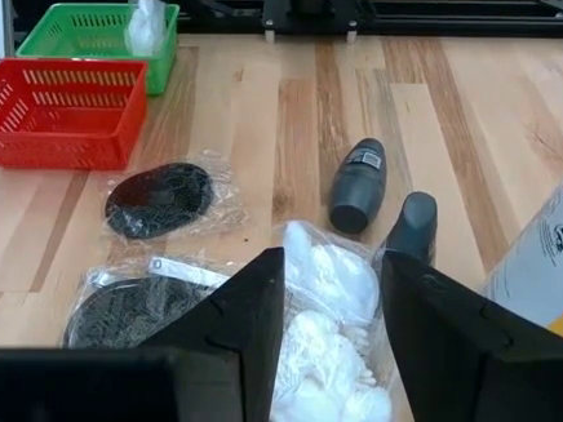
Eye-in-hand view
[request] How far is it, along the gripper's heading, from the fingertips to the black round packet located at [159, 200] (inches)? Return JSON.
[reply] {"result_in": 10.0}
[request] How far is it, along the gripper's heading, from the fingertips to the white puffy packet located at [145, 34] (inches)? Return JSON.
[reply] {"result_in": 15.7}
[request] Relative to the claw's center line in the wrist camera, how far up or down is the white puffy packet located at [145, 34] (inches)? Return JSON. Use signs: + is up.
[reply] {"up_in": 2.2}
[request] For alignment with the black round packet located at [159, 200], would you move the gripper left or right? Return JSON.
[reply] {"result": "left"}
[request] How far do I shift left or right to line up with the white puffy packet located at [145, 34] (inches)? Return JSON. Use signs: + is left.
[reply] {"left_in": 7.0}
